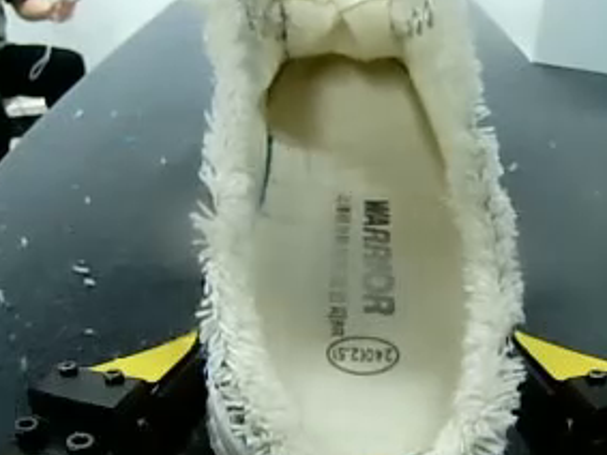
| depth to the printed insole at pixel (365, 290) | 123 millimeters |
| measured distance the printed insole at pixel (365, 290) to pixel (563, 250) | 94 millimeters |
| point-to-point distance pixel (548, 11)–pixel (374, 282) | 308 millimeters |
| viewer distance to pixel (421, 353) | 105 millimeters |
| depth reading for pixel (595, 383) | 69 millimeters |
